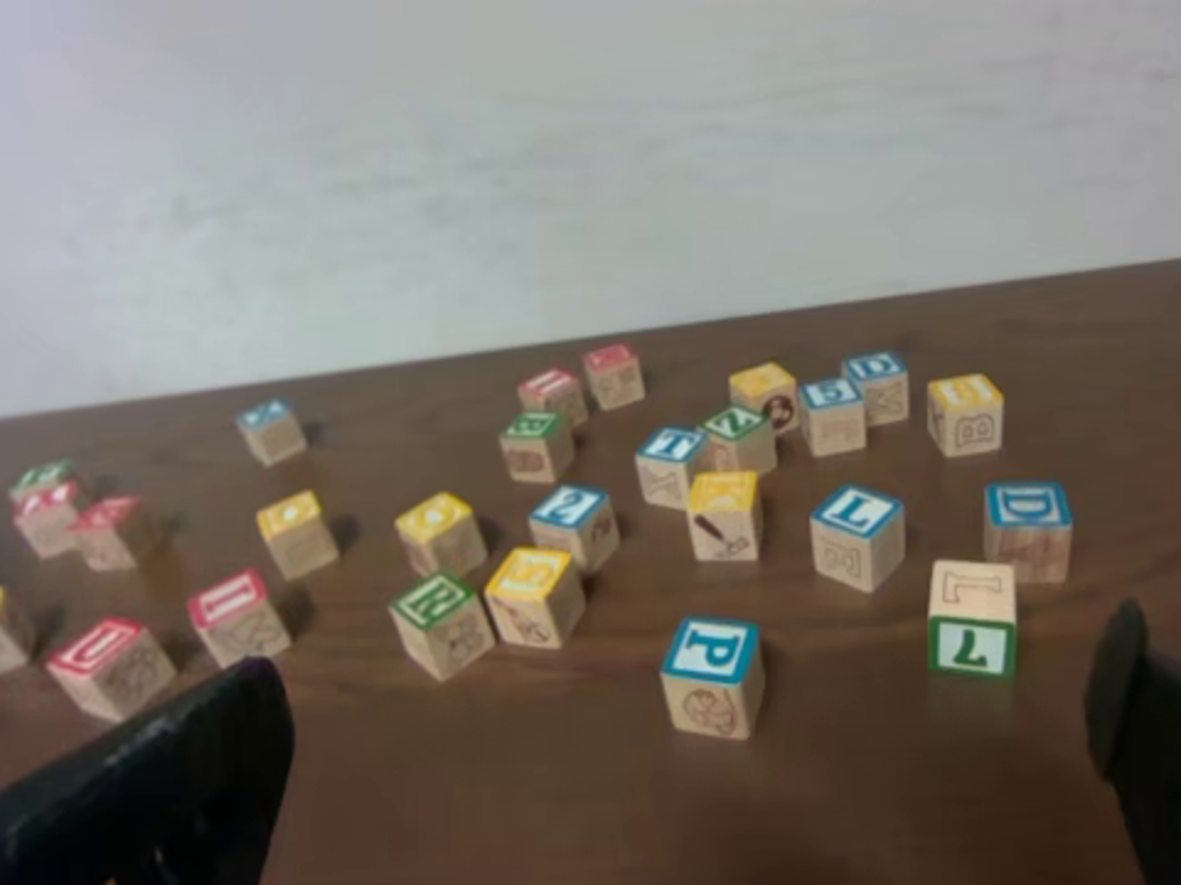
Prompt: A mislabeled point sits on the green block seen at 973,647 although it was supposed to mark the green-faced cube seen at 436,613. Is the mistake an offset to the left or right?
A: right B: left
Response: A

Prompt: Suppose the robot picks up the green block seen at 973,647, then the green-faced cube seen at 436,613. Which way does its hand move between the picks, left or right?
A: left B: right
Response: A

